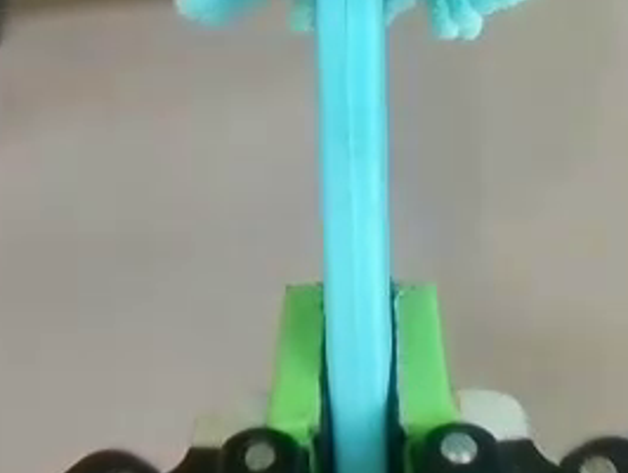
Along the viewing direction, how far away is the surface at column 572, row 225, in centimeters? about 76.0cm
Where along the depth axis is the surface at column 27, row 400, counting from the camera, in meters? about 0.579m
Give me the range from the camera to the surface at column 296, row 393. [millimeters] about 120mm
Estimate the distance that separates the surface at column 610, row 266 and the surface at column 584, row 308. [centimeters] about 5.1cm
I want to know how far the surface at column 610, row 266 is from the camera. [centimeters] about 78.0cm
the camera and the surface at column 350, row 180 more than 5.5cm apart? yep
